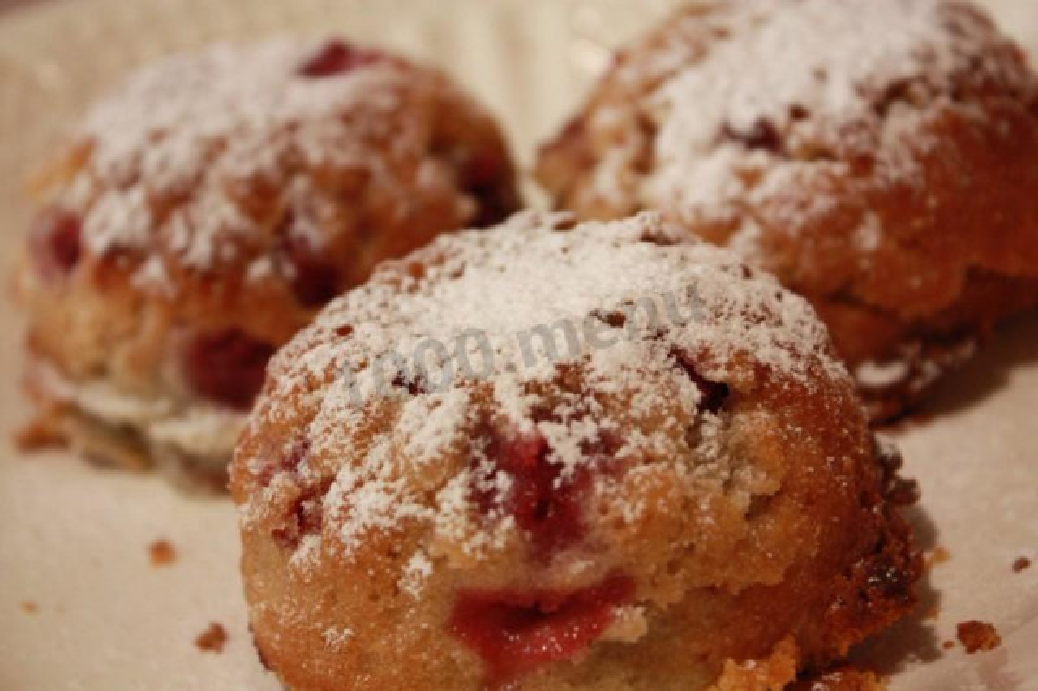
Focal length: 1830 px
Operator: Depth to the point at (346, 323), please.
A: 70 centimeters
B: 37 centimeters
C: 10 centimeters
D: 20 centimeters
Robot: D: 20 centimeters
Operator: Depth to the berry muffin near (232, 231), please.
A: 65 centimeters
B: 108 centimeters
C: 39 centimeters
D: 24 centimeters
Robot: D: 24 centimeters
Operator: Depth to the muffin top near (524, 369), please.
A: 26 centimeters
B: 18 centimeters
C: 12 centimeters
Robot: B: 18 centimeters
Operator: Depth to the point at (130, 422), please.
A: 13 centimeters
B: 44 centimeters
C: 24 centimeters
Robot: C: 24 centimeters
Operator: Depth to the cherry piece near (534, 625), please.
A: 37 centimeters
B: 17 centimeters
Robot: B: 17 centimeters
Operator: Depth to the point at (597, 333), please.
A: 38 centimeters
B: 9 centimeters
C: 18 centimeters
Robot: C: 18 centimeters
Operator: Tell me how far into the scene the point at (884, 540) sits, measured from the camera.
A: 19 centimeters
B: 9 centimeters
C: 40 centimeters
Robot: A: 19 centimeters
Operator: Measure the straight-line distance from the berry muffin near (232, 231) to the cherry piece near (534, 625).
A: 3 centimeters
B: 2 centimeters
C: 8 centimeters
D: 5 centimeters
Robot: C: 8 centimeters
